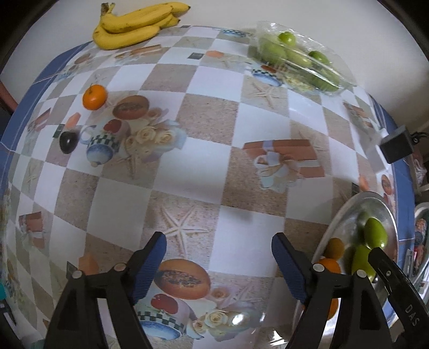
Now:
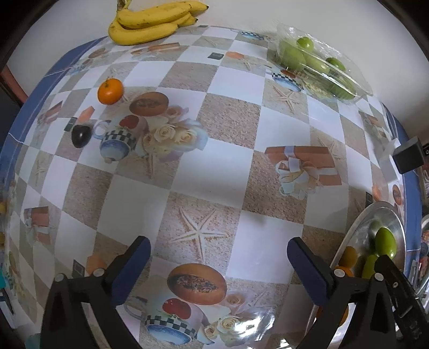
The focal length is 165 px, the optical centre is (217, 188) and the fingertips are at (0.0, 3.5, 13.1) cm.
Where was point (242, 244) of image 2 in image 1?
[224, 239]
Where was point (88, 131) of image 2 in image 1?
[74, 136]
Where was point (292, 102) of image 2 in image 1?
[271, 97]
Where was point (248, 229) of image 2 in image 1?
[228, 224]
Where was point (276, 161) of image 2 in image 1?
[254, 156]
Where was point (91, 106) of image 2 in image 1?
[77, 112]
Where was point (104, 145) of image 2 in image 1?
[90, 149]
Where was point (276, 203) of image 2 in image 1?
[256, 197]
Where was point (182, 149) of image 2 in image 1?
[162, 150]
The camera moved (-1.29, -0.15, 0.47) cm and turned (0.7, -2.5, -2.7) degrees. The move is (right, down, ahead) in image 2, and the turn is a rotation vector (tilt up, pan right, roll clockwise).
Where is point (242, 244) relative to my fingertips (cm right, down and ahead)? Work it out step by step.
Match in image 1: (224, 239)
Lens distortion: too large to triangulate
Depth ~ 13.9 cm
Right of the camera ~ 2.2 cm
Down from the camera ~ 4.9 cm
From the fingertips = (right, down, depth) - fingertips = (2.2, 4.9, 13.9) - (0.0, 3.5, 13.1) = (2.2, 1.4, 0.8) cm
Would the fingertips close on that exact spot? maybe
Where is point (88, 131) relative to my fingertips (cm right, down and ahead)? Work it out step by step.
Match in image 1: (74, 136)
Lens distortion: too large to triangulate
Depth ~ 14.1 cm
Right of the camera ~ -15.3 cm
Down from the camera ~ -6.8 cm
From the fingertips = (right, down, depth) - fingertips = (-15.3, -6.8, 14.1) - (0.0, 3.5, 13.1) = (-15.3, -10.3, 1.0) cm
Would the fingertips close on that exact spot? no
